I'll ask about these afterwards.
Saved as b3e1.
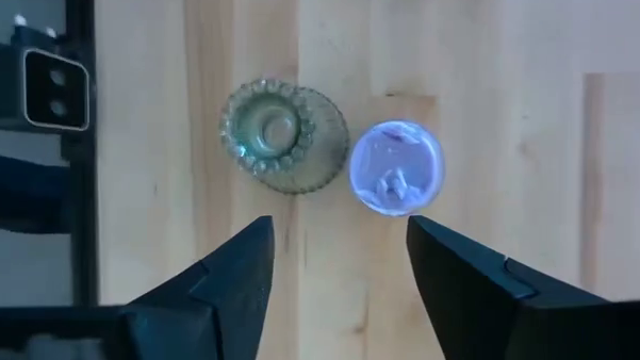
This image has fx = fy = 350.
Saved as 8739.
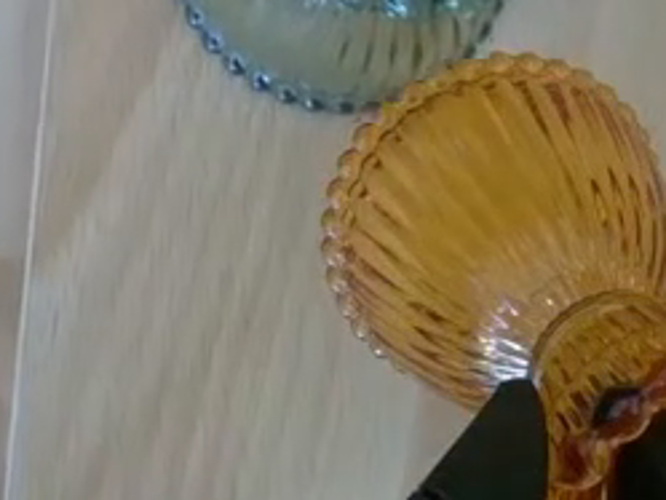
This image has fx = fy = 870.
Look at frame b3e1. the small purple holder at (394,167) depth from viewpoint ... 0.19 meters.
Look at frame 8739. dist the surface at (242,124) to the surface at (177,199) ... 0.02 meters.
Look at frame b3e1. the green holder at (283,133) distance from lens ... 0.14 meters.
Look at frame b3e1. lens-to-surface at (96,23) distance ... 0.24 meters.
